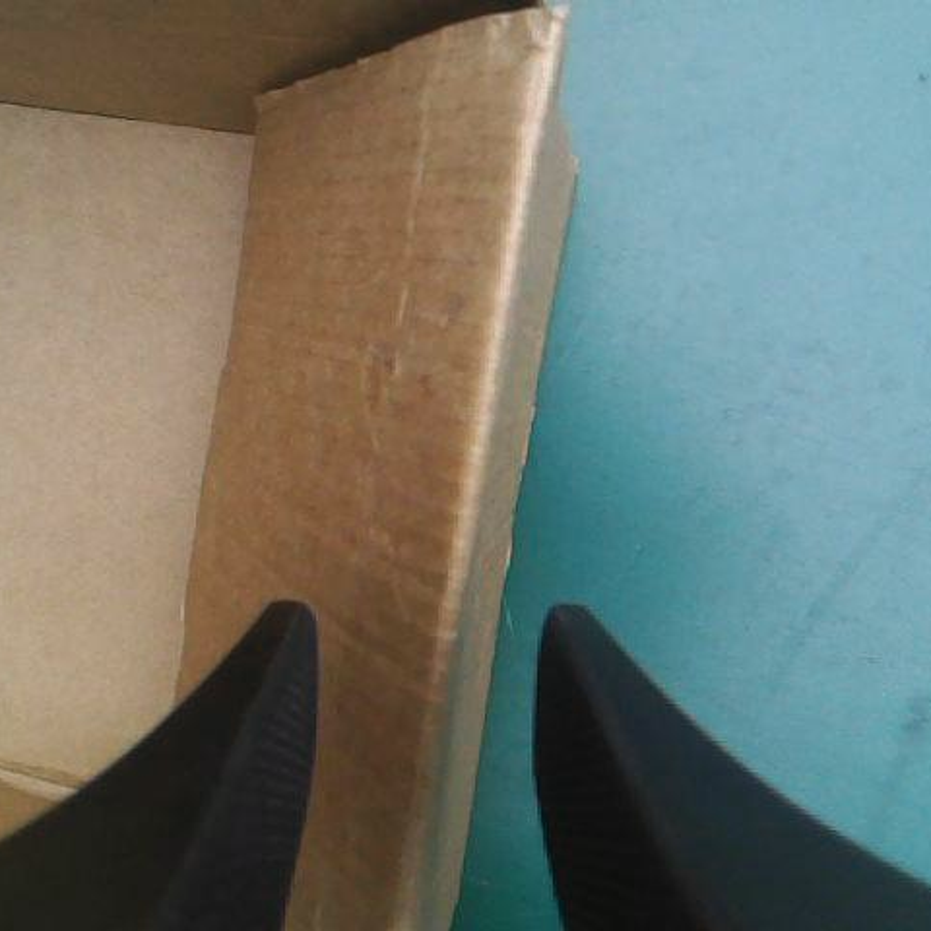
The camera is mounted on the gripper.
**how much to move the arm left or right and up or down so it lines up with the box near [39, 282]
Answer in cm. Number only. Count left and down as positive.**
10.0, -1.8

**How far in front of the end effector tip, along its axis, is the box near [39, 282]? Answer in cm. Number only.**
14.6

